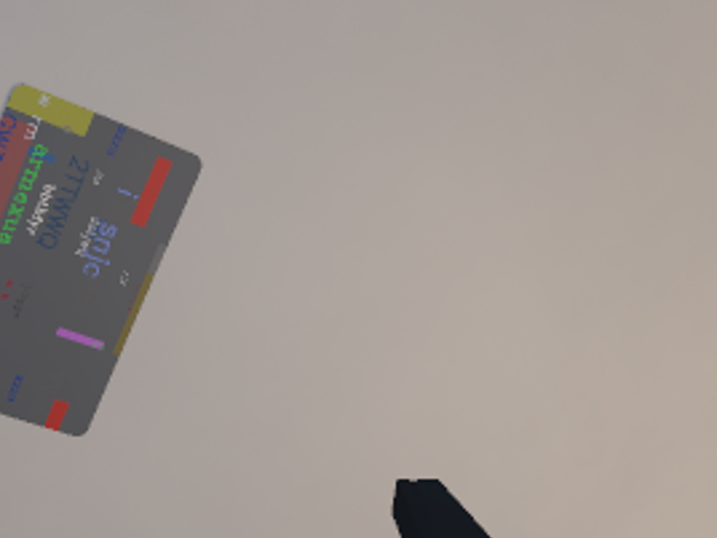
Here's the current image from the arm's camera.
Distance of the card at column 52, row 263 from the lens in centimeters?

21.0 centimetres.

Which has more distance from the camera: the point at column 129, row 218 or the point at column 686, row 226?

The point at column 686, row 226.

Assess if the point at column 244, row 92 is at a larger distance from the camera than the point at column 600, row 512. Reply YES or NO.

NO.

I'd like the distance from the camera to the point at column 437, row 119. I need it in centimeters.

25.1 centimetres.

